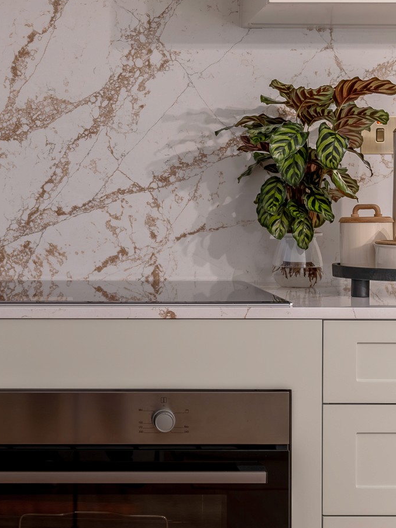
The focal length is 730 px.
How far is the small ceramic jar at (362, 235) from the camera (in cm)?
162.7
